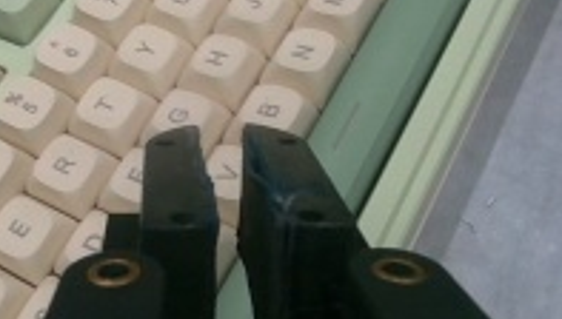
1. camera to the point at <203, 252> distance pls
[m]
0.081 m
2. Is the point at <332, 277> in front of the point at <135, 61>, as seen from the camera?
yes
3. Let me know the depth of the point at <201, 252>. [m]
0.081 m
